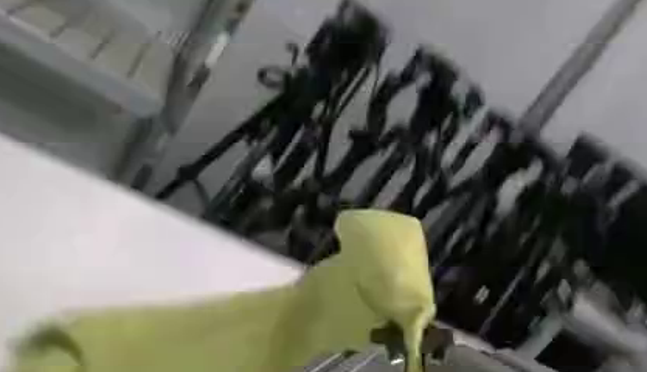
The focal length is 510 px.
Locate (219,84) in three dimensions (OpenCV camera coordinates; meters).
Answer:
(-0.281, -0.277, 1.460)

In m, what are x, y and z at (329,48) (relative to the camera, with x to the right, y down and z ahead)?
(0.015, -0.282, 1.075)

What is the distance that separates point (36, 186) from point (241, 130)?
0.851m

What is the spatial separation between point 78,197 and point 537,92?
1.647 m

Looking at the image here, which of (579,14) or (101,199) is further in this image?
(579,14)

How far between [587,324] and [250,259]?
1.239m

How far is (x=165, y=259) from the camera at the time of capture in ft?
1.380

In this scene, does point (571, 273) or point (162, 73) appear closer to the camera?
point (162, 73)

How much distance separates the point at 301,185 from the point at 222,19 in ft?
1.479

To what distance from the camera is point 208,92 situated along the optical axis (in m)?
1.463

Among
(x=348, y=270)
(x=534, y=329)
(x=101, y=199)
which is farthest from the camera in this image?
(x=534, y=329)

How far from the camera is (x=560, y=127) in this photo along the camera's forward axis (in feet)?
5.931

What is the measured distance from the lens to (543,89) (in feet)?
5.684

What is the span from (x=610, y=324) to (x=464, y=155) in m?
0.729

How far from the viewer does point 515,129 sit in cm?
127.6

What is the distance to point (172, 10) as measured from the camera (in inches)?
46.75

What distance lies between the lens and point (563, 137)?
5.999 ft

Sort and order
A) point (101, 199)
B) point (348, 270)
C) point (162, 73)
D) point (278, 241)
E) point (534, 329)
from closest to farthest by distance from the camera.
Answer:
point (348, 270), point (101, 199), point (162, 73), point (278, 241), point (534, 329)

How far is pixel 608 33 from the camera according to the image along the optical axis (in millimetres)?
1675

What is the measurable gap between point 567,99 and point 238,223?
129.8 cm

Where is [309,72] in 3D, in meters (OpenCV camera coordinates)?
(-0.027, -0.246, 1.134)

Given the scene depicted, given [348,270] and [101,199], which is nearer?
[348,270]

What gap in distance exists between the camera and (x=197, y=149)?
1.507 metres
